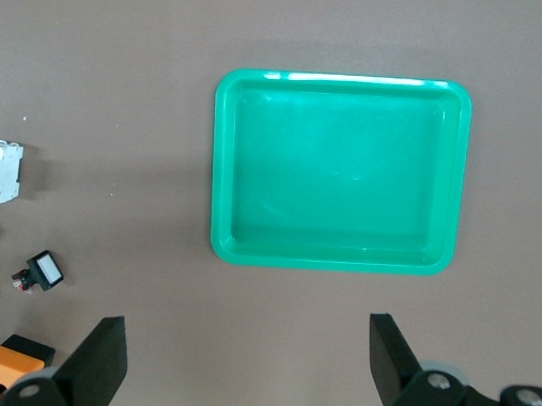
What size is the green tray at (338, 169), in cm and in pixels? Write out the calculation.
Real size ≈ 33.1 cm
Edges: (212, 165), (462, 180)
Size in the image = √((462 − 212)² + (180 − 165)²) = 250 px
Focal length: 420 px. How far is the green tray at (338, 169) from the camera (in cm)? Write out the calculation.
Distance from the camera = focal length × real size ÷ size in the image = 420 × 33.1 ÷ 250 = 55.6 cm
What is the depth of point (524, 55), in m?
0.54
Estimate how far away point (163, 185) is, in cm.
58.0
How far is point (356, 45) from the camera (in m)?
0.55
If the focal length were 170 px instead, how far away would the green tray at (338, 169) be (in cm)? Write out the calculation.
Distance from the camera = focal length × real size ÷ size in the image = 170 × 33.1 ÷ 250 = 22.5 cm
